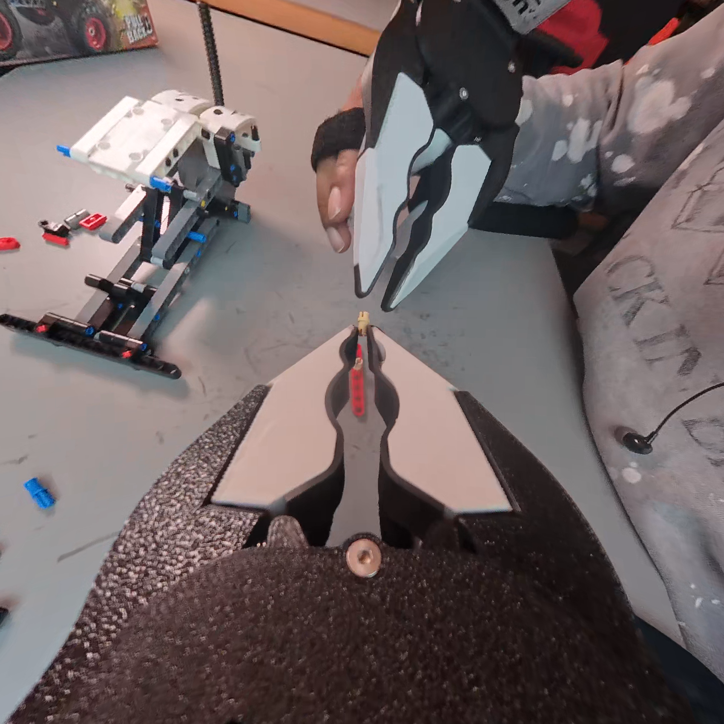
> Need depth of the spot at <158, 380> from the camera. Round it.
7in
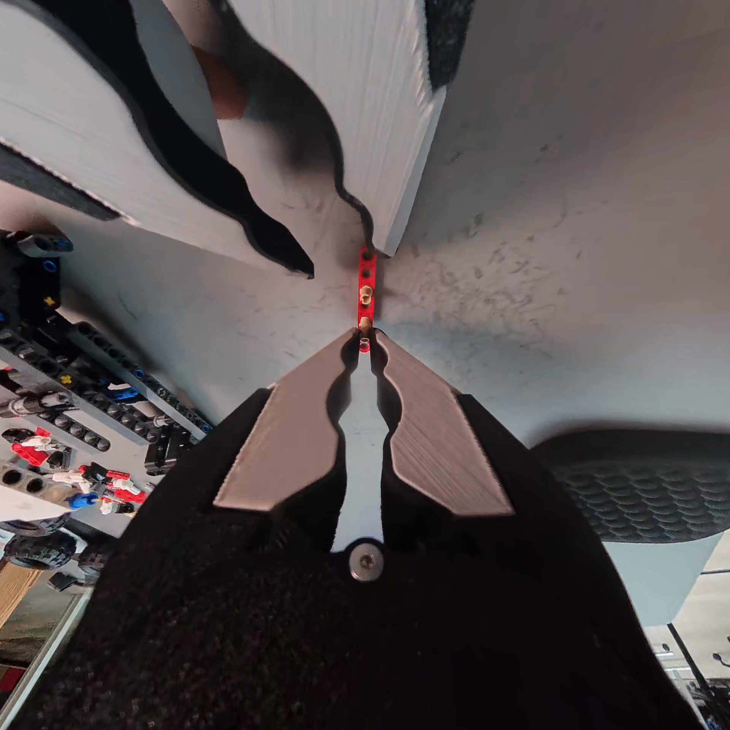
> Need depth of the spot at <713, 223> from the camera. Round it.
5in
